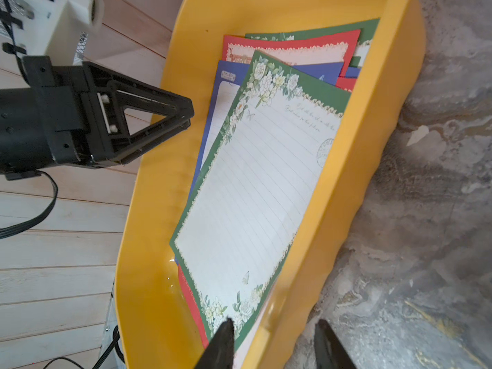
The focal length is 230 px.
Determine how far the end effector tips are from the stationery paper near [331, 48]. Reply in plain English. Estimated at 0.177 metres.
